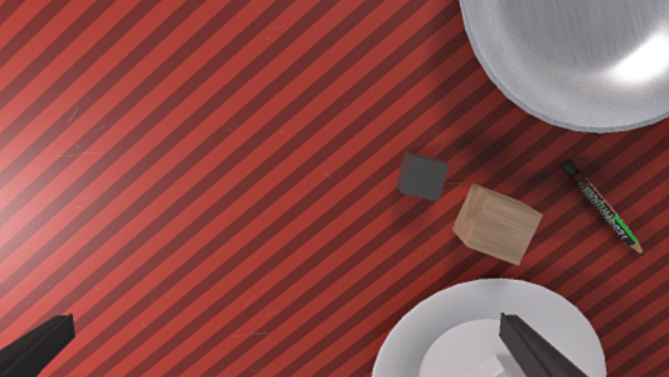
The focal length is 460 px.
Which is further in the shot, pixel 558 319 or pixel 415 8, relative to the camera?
pixel 558 319

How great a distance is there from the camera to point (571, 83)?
0.28m

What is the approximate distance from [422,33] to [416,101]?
1.64 inches

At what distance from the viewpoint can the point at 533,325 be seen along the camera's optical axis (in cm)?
32.0

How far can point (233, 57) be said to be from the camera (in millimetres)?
285

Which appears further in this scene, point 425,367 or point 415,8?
point 425,367

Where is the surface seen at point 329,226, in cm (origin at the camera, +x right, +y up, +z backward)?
(-0.3, -2.5, -31.0)

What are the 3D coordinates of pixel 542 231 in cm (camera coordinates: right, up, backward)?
(14.1, -2.9, -31.3)

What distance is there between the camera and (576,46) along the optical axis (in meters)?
0.28

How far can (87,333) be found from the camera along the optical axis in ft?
1.06

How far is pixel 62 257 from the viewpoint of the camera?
1.019 feet

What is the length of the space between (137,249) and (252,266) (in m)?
0.08

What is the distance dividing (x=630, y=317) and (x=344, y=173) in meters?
0.23

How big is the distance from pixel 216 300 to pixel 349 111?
0.16 meters

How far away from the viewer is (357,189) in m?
0.30

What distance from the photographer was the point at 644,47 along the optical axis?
281 millimetres

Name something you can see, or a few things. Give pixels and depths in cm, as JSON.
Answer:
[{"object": "block", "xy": [497, 223], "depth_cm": 27.6}, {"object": "plate", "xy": [471, 339], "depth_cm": 32.5}, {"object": "bowl", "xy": [601, 33], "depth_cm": 28.2}, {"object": "pen", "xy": [601, 204], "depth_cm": 30.2}]
